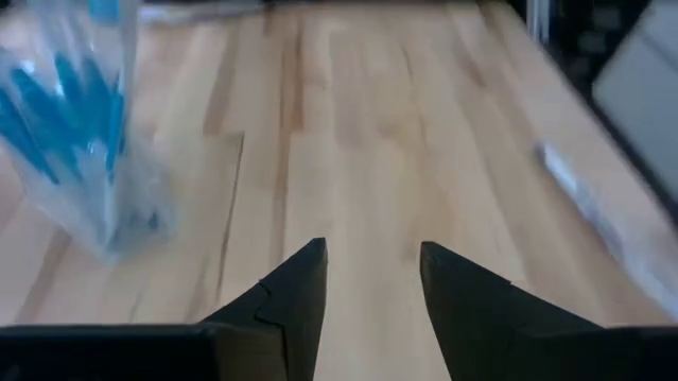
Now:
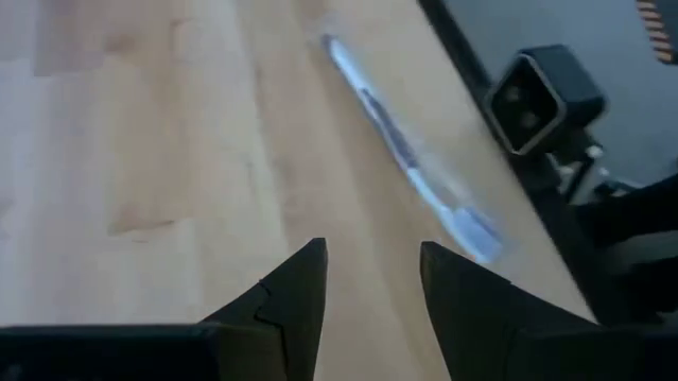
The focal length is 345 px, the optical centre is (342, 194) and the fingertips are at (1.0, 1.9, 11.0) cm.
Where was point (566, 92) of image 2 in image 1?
out of view
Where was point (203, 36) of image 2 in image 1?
[444, 133]
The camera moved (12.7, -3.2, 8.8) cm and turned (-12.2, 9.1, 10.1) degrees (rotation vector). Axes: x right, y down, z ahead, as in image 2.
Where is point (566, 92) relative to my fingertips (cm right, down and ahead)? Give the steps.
In image 1: out of view, so can't triangulate
Depth ≈ 16.7 cm
Right of the camera ≈ 11.0 cm
Down from the camera ≈ -5.0 cm
Offset = (right, down, depth) − fingertips = (11.0, -5.0, 16.7) − (1.0, 1.9, 11.0) = (10.0, -6.9, 5.7) cm
Between the fingers? no
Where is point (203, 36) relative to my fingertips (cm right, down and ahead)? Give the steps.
In image 1: (444, 133)
Lens distortion: small
Corrected for the turn = (444, 133) rotated by (12.2, -9.1, -10.1) degrees = (372, 43)
Disparity in x = 372 − 203 = 169 px
Pixels from centre = 372 − 342 = 30 px
Depth = (focal length × move right − pixels from centre × move ahead) ÷ disparity = (345 × 12.7 − 30 × 8.8) ÷ 169 = (4381.5 − 264) ÷ 169 = 4117.5 ÷ 169 = 24.4 cm
Right of the camera ≈ -10.0 cm
Down from the camera ≈ -11.3 cm
Offset = (right, down, depth) − fingertips = (-10.0, -11.3, 24.4) − (1.0, 1.9, 11.0) = (-11.0, -13.2, 13.4) cm
Between the fingers? no
